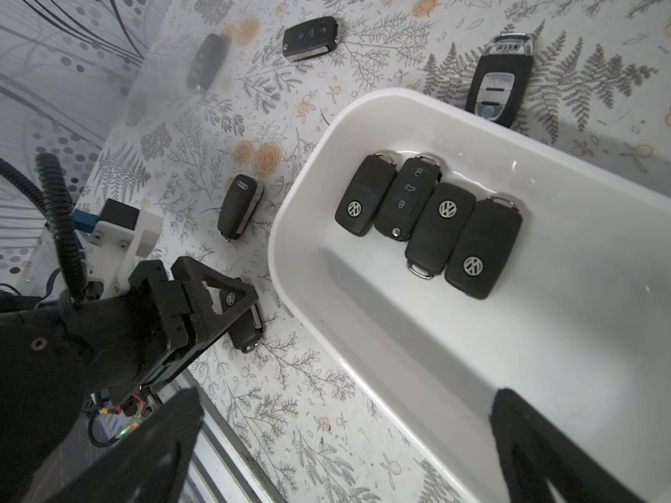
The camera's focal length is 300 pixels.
How far ahead along the tool axis is the grey fern-printed table cover @ [653, 95] from the TCP? (in inches)
6.1 inches forward.

camera to the black car key @ [485, 241] distance pls
(in inches)
About 8.2 inches.

Is the grey fern-printed table cover @ [653, 95] further left than the gripper is?
No.

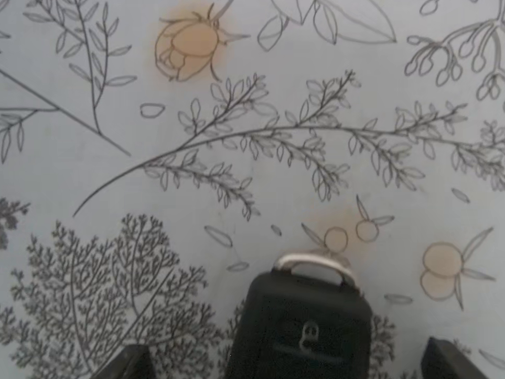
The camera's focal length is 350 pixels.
camera to the black plastic car key @ [295, 378] distance pls
(in inches)
About 3.2 inches.

